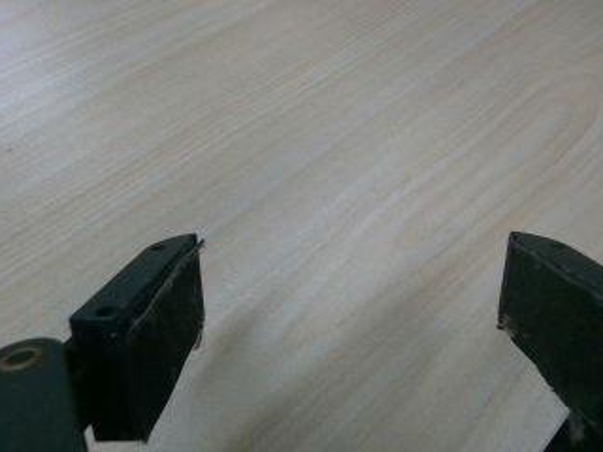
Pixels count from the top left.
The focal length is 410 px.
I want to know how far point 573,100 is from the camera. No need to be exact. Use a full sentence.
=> The distance from the camera to point 573,100 is 169 millimeters.
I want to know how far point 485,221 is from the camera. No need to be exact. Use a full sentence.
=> The distance from the camera to point 485,221 is 140 millimeters.
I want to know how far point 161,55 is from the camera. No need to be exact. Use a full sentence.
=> The distance from the camera to point 161,55 is 176 millimeters.
